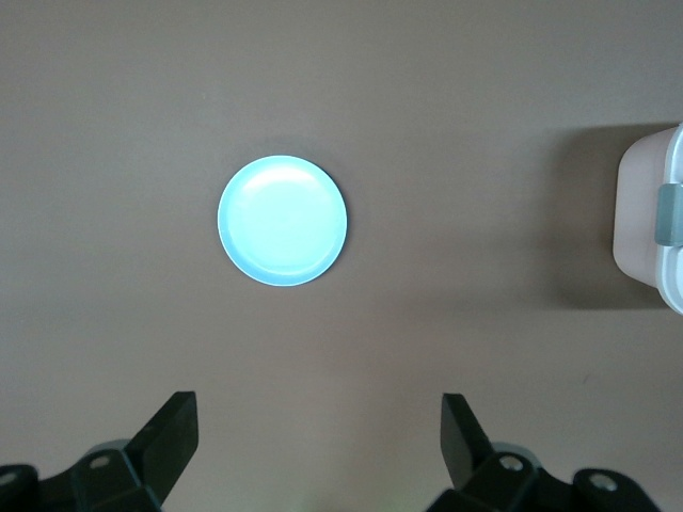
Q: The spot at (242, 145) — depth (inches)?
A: 23.3 in
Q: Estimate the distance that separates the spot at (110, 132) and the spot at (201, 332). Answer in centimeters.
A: 32.3 cm
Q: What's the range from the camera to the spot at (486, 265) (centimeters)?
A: 59.9 cm
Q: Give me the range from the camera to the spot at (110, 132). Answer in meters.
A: 0.598 m
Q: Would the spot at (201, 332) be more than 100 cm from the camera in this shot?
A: no
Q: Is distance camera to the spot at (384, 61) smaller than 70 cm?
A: yes
